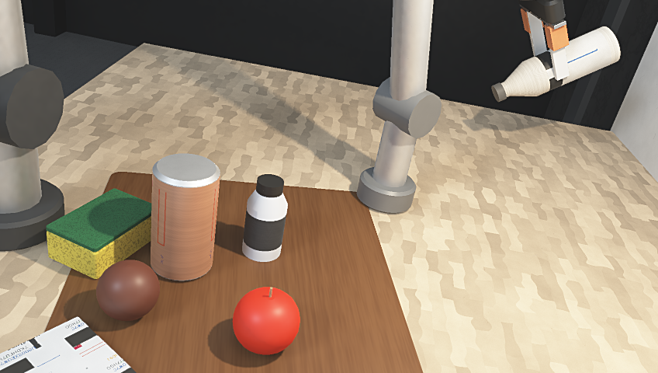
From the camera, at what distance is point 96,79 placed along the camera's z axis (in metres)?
1.051

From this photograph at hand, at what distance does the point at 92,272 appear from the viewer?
1.924 feet

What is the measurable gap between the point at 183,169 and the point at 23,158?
170mm

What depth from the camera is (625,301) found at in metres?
0.718

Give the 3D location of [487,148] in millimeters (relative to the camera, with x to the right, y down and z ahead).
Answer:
(296, -72, 1079)

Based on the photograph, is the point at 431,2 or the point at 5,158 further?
the point at 431,2

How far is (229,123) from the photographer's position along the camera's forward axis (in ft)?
3.215

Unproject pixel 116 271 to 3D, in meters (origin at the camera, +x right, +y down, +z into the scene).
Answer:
(-0.193, 0.077, 0.526)

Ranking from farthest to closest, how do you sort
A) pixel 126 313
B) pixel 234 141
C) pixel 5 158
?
pixel 234 141 → pixel 5 158 → pixel 126 313

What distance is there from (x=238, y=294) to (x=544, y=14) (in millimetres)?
619

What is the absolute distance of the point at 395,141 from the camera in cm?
76.8

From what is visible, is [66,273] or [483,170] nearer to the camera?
[66,273]

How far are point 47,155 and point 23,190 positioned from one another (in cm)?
20.0

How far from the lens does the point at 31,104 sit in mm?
560

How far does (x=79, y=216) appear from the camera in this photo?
2.009 ft

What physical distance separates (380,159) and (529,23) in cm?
38.9

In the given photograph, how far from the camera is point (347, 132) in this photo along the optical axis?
40.64 inches
